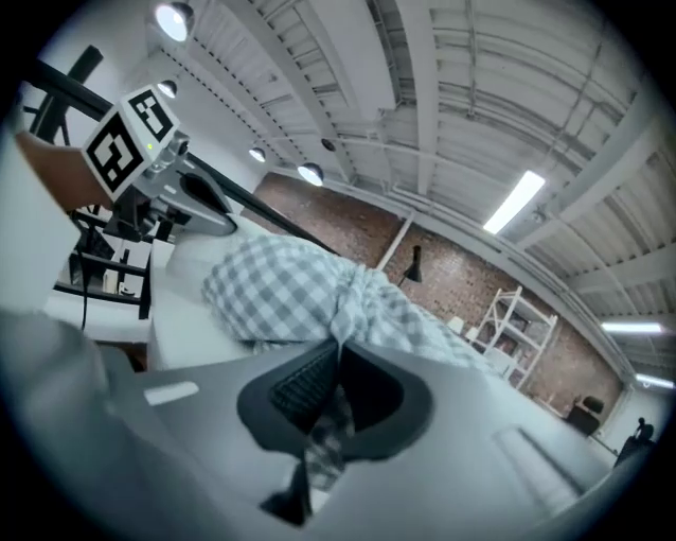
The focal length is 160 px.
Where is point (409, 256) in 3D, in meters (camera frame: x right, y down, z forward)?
(1.356, -0.265, 2.869)

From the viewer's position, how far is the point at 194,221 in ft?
0.437

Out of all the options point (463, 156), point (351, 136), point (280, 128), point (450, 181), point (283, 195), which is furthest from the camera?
point (283, 195)

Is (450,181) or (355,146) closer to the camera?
(450,181)

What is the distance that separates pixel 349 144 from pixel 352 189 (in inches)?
40.47

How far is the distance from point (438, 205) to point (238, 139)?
6037mm

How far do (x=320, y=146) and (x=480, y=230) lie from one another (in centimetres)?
386.8

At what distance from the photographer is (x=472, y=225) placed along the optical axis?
217.5 cm

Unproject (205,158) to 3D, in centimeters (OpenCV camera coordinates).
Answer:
(-409.9, -336.7, 340.3)

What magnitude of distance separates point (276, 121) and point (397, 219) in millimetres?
3883

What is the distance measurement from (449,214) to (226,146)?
20.939 feet

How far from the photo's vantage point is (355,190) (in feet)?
11.464

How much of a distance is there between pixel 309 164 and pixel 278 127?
2.331 meters

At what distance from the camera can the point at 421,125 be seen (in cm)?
127.7

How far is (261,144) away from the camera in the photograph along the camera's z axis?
4.374 meters

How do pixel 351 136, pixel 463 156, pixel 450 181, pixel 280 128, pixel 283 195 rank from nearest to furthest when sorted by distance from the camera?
1. pixel 463 156
2. pixel 450 181
3. pixel 351 136
4. pixel 280 128
5. pixel 283 195

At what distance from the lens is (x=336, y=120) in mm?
2192

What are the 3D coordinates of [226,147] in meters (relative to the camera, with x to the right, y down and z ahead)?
(-3.587, -3.848, 3.676)

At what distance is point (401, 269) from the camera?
9.476ft

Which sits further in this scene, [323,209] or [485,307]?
[323,209]

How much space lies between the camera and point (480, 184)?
1675 mm

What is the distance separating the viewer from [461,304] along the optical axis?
234.6cm

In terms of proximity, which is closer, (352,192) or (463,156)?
(463,156)
